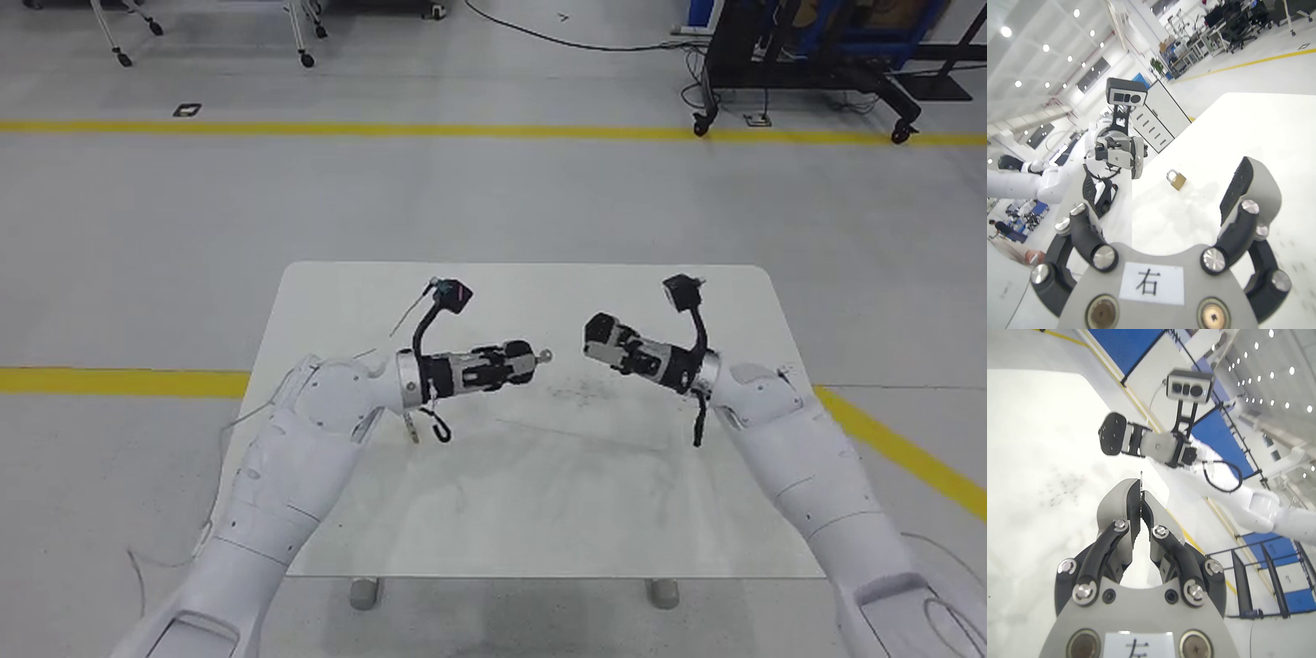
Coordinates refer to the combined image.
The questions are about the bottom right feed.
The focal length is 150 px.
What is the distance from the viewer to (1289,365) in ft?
11.331

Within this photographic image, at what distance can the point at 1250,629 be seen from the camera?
1.129ft

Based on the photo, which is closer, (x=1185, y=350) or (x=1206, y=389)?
(x=1206, y=389)

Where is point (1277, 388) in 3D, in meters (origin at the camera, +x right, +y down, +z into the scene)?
(3.753, -3.135, 4.272)

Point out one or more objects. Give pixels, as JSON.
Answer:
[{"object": "key", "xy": [1141, 480]}]

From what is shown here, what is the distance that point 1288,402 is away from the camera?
428.2cm

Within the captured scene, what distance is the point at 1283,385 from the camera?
404.1 centimetres

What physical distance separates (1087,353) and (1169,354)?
1.310 meters

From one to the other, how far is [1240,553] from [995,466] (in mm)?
4092

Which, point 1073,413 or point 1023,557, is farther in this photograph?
point 1073,413

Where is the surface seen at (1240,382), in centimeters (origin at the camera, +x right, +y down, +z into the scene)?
(299.5, -373.6, 489.0)

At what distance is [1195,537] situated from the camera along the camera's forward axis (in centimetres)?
237.5

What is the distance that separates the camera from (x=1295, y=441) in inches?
157.98

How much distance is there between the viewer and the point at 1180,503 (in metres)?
2.434

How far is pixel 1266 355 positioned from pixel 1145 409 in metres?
3.956

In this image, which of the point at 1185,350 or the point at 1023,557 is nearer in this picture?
the point at 1023,557

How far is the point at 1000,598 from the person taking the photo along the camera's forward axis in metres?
0.163

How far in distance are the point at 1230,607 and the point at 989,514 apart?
2.904m
